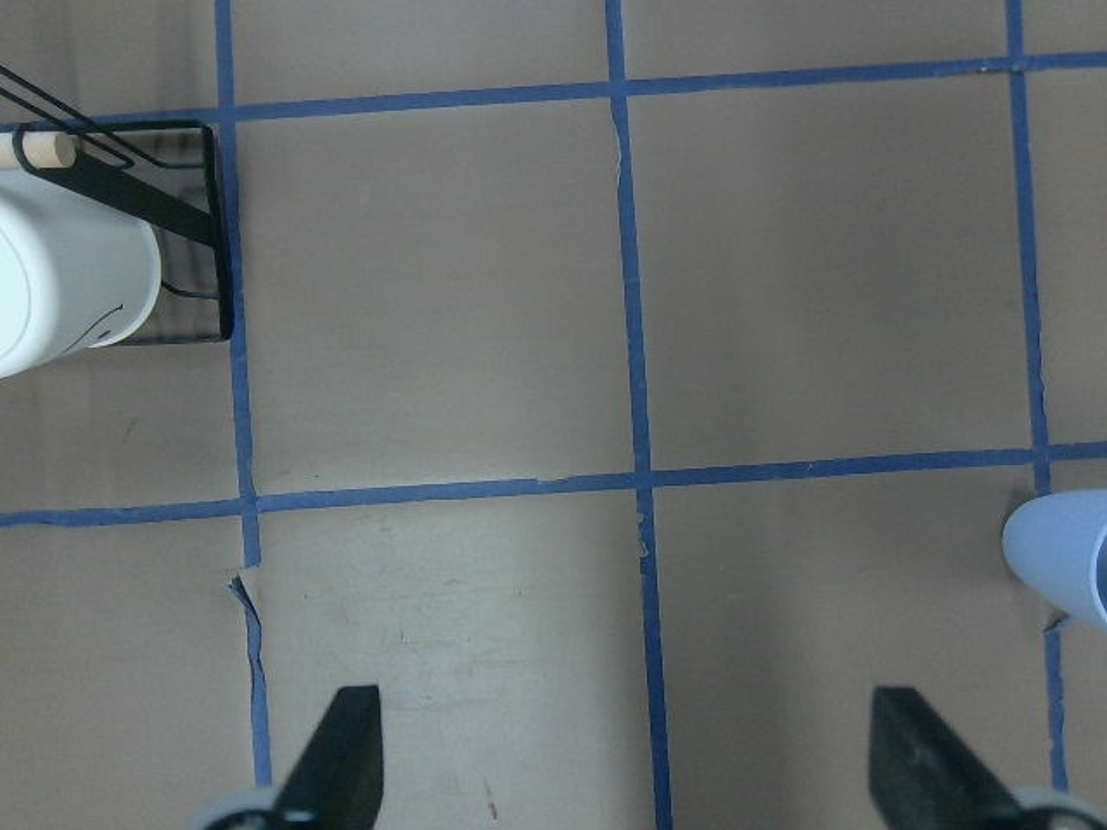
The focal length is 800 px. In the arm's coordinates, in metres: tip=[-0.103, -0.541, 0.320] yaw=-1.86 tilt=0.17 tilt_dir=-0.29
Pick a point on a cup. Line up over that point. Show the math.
Cup: pixel (1055, 535)
Spot straight below the gripper: (584, 543)
Error right in the image ≈ 0.248 m
Error up in the image ≈ 0.006 m
Image right, in the arm's axes = (cos(yaw), sin(yaw)) = (cos(-1.86), sin(-1.86)) = (-0.285, -0.958)
Image up, in the arm's axes = (-sin(yaw), cos(yaw)) = (0.958, -0.285)
Move = error right · image right + error up · image up = 0.248 · (-0.285, -0.958) + 0.006 · (0.958, -0.285) = (-0.065, -0.239) m
Target = tip + move = (-0.103, -0.541) + (-0.065, -0.239) = (-0.168, -0.780) m
Length of the move = √((-0.065)² + (-0.239)²) = 0.248 m
Lined up already (within 0.02 m)? 0.248 ≥ 0.02, so no
